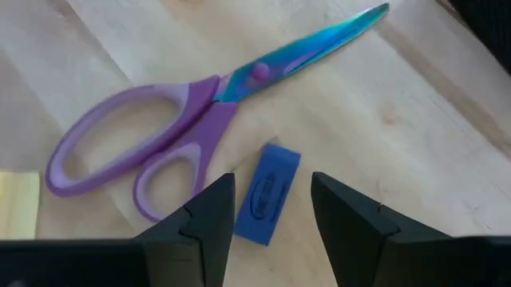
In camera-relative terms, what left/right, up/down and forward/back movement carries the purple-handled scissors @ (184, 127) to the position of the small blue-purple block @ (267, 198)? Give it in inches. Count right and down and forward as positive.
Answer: (+1.7, +1.4, -0.2)
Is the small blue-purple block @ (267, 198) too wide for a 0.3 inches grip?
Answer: Yes
